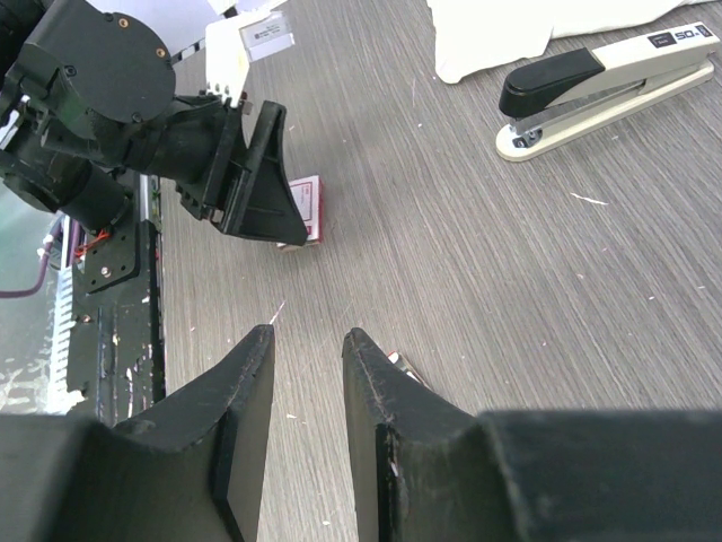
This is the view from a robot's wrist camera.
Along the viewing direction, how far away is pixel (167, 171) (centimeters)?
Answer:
About 33.2 cm.
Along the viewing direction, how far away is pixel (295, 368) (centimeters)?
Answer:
About 38.4 cm.
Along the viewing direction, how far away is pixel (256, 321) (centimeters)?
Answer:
About 41.6 cm.
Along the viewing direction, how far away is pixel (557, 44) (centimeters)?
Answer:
About 43.9 cm.
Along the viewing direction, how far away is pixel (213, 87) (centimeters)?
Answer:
About 33.4 cm.
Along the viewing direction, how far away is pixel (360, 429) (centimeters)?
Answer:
About 9.3 cm.
